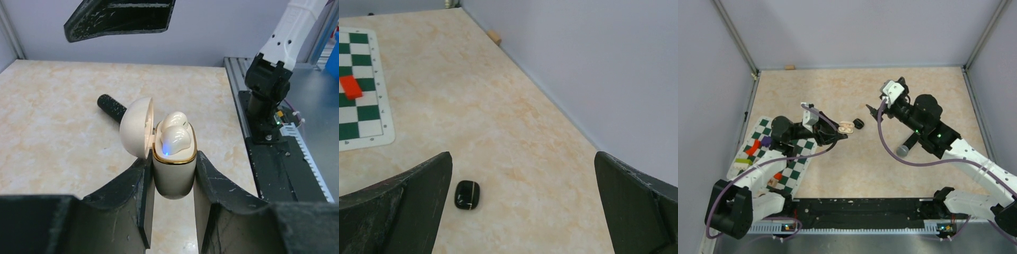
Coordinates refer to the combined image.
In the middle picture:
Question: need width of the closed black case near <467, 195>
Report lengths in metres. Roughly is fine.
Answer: 0.04 metres

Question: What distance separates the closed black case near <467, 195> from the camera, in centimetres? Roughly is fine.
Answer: 43 centimetres

